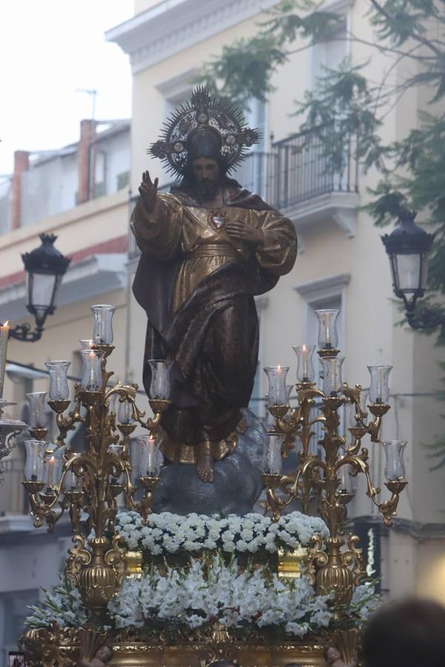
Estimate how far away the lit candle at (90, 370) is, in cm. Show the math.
Endpoints: (90, 350), (89, 391)
True span ≈ 18.6 cm
Span in pixels = sqrt((90 - 89)^2 + (391 - 350)^2) = 41 px
Focal length ≈ 2300 px
Depth = focal length * true span / span in pixels = 2300 * 18.6 / 41 = 1043.4 cm
